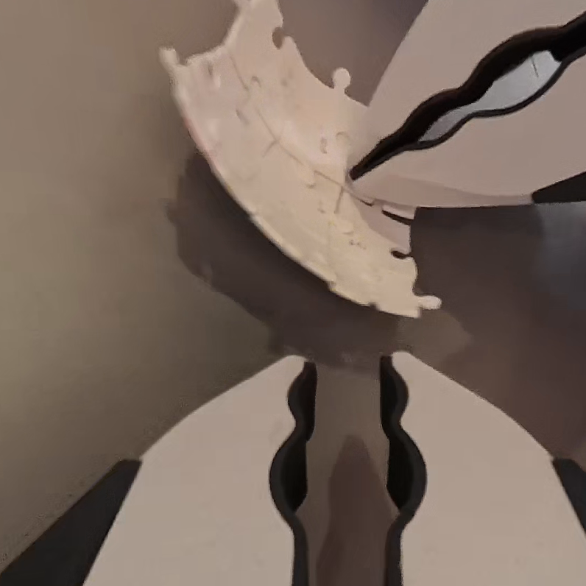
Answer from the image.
depth of the point at 268,324
No need to be exact.
The z-distance from the camera to the point at 268,324 is 171 millimeters.
distance from camera to the point at 222,330? No need to be exact.
By my estimate, the point at 222,330 is 165 millimeters from the camera.
Give the depth of the point at 166,341 relative to the camera. No need to be exact.
From the viewpoint of this photo, the point at 166,341 is 158 millimeters away.
Tell me the distance from the viewpoint to the point at 425,182. No need to be exact.
The distance between the lens and the point at 425,182 is 174 millimeters.
For the point at 313,7 and the point at 470,386, whose distance to the camera is larger?
Of the point at 313,7 and the point at 470,386, the one with the larger depth is the point at 313,7.
